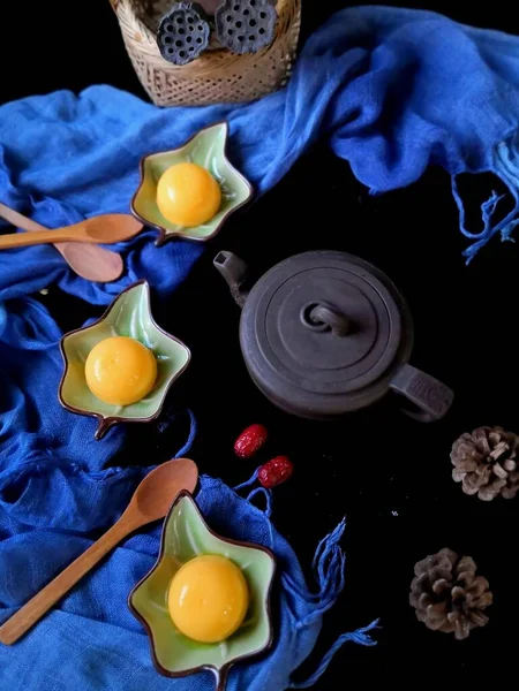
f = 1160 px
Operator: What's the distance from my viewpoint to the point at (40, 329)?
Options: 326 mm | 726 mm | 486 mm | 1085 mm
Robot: 726 mm
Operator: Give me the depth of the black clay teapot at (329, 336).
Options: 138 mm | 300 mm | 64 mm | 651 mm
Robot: 651 mm
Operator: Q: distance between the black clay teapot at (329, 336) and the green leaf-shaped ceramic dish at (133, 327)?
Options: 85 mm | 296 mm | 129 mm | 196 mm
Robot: 129 mm
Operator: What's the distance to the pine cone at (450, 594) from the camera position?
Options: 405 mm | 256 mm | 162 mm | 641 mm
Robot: 641 mm
